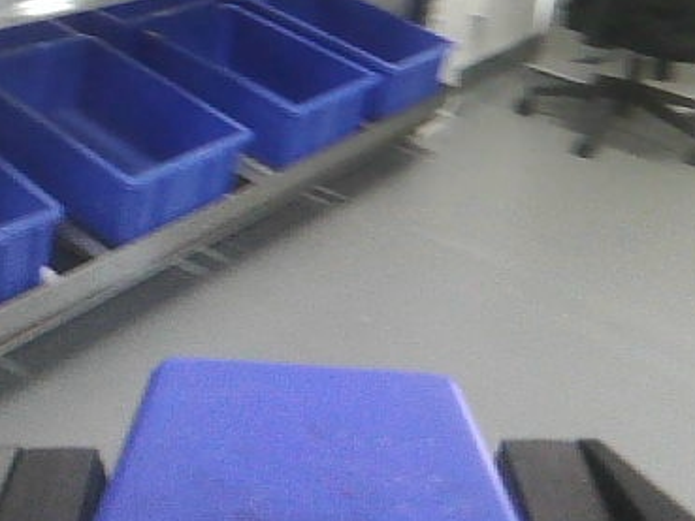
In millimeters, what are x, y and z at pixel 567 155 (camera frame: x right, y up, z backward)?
(679, 327, -2917)

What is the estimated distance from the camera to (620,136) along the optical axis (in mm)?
3120

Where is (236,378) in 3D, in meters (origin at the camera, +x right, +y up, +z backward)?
(-0.014, -0.015, -0.117)

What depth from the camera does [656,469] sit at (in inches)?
65.32

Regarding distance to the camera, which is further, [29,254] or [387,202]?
[387,202]

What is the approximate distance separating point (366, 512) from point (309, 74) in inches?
87.05

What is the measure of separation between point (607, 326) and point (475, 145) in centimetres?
98.3

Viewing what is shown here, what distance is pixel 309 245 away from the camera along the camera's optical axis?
2212 mm

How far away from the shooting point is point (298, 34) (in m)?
2.31

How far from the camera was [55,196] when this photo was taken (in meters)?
1.67

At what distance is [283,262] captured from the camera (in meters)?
2.13

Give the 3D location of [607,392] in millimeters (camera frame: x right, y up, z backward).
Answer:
(505, -257, -1852)

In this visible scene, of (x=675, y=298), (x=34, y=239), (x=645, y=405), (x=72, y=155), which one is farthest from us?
(x=675, y=298)

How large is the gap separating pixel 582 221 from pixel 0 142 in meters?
1.51

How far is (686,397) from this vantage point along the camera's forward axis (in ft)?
6.15

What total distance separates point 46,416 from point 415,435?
1.57 meters

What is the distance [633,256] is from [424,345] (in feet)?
2.46

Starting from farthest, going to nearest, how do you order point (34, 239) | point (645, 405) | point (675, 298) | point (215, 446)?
1. point (675, 298)
2. point (645, 405)
3. point (34, 239)
4. point (215, 446)

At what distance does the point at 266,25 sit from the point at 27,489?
7.497ft

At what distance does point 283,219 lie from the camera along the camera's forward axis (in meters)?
2.30

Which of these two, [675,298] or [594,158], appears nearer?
[675,298]

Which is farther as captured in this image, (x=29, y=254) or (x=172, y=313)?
(x=172, y=313)

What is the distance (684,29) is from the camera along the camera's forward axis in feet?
9.34
